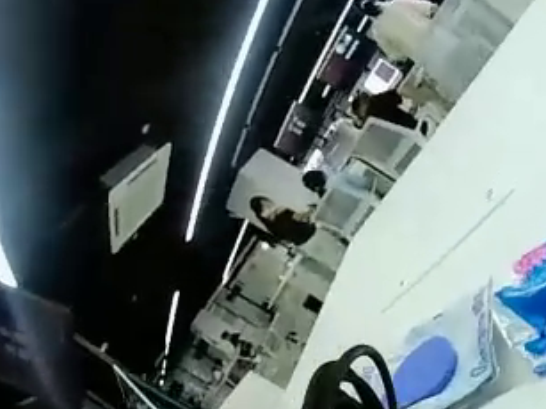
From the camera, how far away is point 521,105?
44.5 cm

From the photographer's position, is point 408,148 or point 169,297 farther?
point 169,297

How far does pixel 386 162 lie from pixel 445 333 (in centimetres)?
278.3

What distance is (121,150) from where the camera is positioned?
3260mm

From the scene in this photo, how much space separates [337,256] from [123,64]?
2781 millimetres

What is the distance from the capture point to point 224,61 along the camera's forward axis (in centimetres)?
401.2

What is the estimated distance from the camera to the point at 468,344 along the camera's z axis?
254 mm

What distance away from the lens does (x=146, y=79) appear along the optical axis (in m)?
3.012

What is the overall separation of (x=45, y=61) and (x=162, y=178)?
225.5 cm

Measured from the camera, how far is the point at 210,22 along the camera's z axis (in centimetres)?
331.4

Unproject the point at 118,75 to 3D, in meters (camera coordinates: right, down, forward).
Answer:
(-1.199, -1.051, 2.653)

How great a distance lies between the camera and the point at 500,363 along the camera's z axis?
21.9 cm

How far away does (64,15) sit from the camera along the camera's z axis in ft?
5.960

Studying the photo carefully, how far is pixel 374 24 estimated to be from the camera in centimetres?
247.3

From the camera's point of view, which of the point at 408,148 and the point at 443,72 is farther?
the point at 408,148

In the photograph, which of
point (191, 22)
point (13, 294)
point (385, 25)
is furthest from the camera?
point (191, 22)

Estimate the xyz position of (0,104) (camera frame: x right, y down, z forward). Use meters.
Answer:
(-1.570, -0.671, 1.714)

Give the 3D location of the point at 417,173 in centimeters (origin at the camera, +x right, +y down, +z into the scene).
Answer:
(35.9, -8.8, 90.0)

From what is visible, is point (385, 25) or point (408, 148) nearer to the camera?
point (385, 25)

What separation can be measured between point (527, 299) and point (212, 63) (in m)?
4.025

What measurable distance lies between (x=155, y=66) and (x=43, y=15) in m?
1.389

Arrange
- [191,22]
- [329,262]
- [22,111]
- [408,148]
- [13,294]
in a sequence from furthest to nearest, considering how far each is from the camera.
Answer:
[329,262] → [191,22] → [408,148] → [22,111] → [13,294]

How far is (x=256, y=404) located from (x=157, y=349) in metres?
3.454
